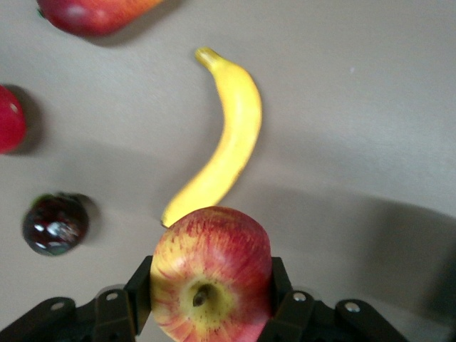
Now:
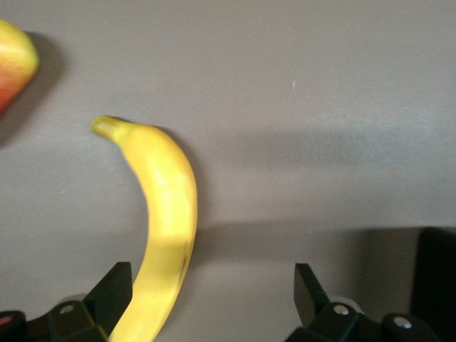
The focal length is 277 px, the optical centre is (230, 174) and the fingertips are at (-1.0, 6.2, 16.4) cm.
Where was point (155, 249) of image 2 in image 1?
[220, 156]
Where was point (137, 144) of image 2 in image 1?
[230, 78]
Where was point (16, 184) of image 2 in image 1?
[120, 79]
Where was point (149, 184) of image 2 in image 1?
[230, 109]
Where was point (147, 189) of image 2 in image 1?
[227, 112]
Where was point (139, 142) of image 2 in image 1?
[232, 76]
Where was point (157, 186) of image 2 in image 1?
[236, 112]
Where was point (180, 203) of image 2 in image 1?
[248, 131]
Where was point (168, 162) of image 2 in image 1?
[249, 98]
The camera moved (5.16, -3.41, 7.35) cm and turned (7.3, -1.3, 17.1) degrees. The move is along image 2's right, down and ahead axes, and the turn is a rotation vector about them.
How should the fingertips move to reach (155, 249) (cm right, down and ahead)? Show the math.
Match in image 1: (220, 156)
Lens distortion: small
With the camera's turn undone = (220, 156) rotated by (-7.3, 1.3, -17.1) degrees = (227, 194)
Parallax in x = 227 - 155 = 72 px
Pixels from centre = 227 - 230 = -3 px
Depth = (focal length × move right - pixels from centre × move ahead) / parallax = (277 × 5.16 - (-3) × 7.35) / 72 = (1429.32 - (-22.05)) / 72 = 1451.37 / 72 = 20.2 cm
Right of the camera = (x - centre x) × depth / focal length = (155 - 230) × 20.2 / 277 = -5.5 cm
Down from the camera = (y - centre y) × depth / focal length = (249 - 174) × 20.2 / 277 = 5.5 cm
From the fingertips = (right, down, depth) - fingertips = (-5.5, 5.5, 20.2) - (-1.0, 6.2, 16.4) = (-4.5, -0.7, 3.8) cm
Between the fingers? no
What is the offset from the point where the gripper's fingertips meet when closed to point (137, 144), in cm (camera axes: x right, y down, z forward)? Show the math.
Match in image 1: (230, 78)
Lens distortion: small
With the camera's turn undone = (230, 78) rotated by (-7.3, 1.3, -17.1) degrees = (214, 119)
Parallax in x = 214 - 137 = 77 px
Pixels from centre = 214 - 230 = -16 px
Depth = (focal length × move right - pixels from centre × move ahead) / parallax = (277 × 5.16 - (-16) × 7.35) / 77 = (1429.32 - (-117.6)) / 77 = 1546.92 / 77 = 20.1 cm
Right of the camera = (x - centre x) × depth / focal length = (137 - 230) × 20.1 / 277 = -6.7 cm
Down from the camera = (y - centre y) × depth / focal length = (144 - 174) × 20.1 / 277 = -2.2 cm
From the fingertips = (right, down, depth) - fingertips = (-6.7, -2.2, 20.1) - (-1.0, 6.2, 16.4) = (-5.7, -8.4, 3.7) cm
Between the fingers? no
